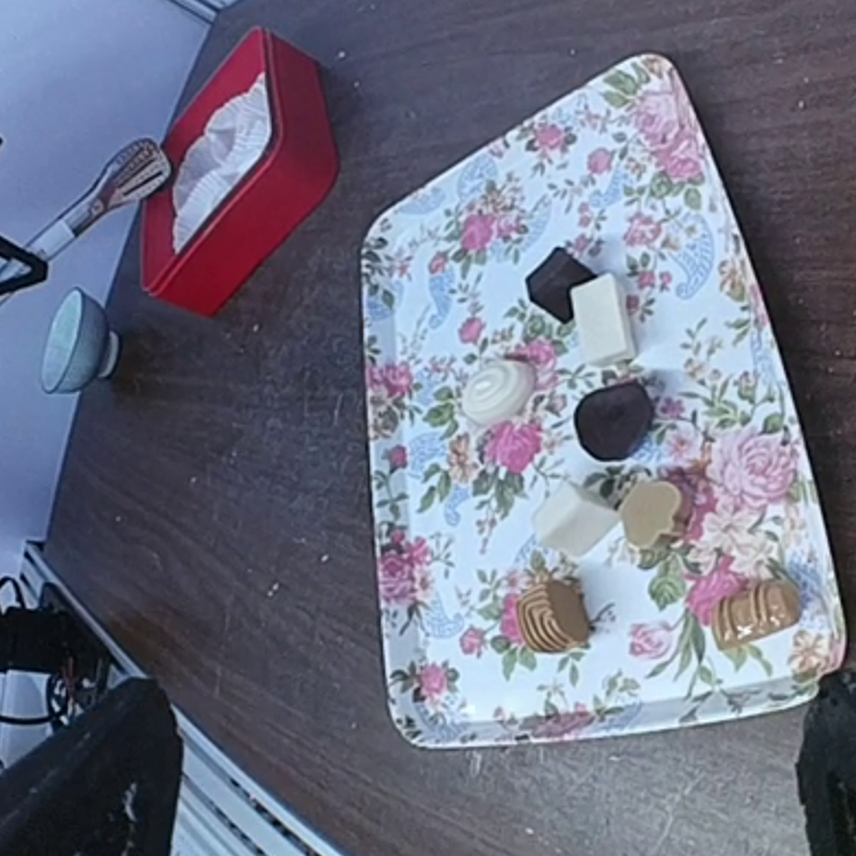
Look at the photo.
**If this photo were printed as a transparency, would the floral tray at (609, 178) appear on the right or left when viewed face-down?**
Left.

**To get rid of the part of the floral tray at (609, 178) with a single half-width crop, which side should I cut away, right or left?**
Right.

